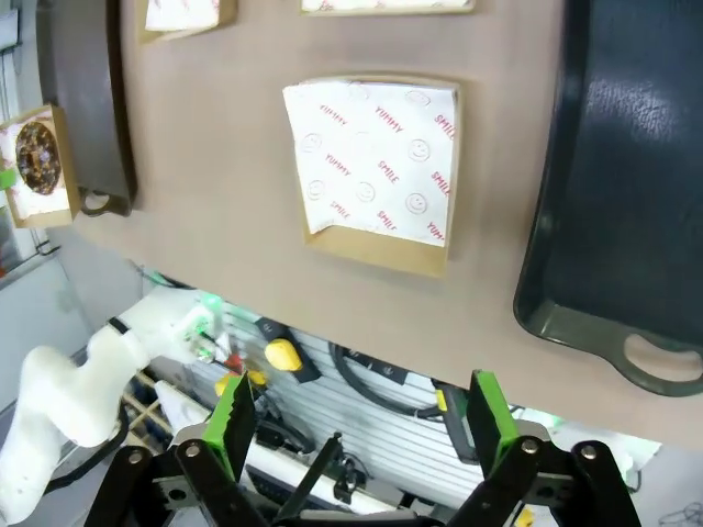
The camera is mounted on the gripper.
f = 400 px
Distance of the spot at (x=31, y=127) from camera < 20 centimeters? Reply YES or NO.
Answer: NO
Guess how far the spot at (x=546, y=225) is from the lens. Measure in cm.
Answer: 25.2
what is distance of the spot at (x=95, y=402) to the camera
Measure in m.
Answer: 0.562
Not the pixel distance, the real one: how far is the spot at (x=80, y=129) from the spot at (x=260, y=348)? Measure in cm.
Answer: 51.3
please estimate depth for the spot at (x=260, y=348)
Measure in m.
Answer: 0.749
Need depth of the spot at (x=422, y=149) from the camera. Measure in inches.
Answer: 11.2
